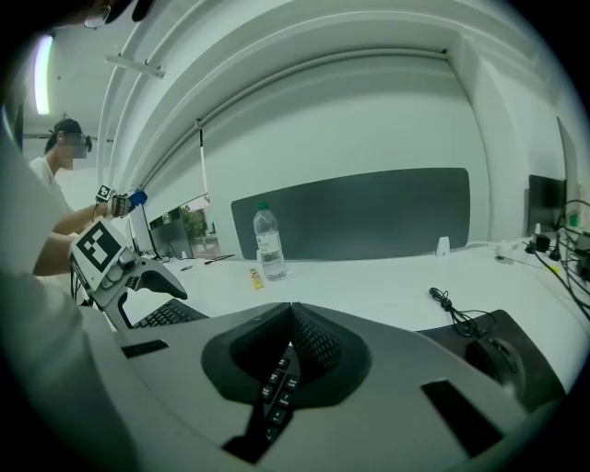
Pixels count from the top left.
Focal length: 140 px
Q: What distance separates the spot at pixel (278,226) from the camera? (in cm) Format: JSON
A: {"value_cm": 46}
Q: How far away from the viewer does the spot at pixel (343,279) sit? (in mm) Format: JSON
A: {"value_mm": 317}
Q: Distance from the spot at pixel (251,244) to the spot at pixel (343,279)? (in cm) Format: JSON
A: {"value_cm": 35}
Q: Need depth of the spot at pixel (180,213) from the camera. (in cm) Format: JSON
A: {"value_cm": 113}
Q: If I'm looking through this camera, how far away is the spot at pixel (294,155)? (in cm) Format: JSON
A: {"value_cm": 65}
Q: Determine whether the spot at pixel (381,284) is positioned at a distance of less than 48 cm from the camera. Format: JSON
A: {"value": true}
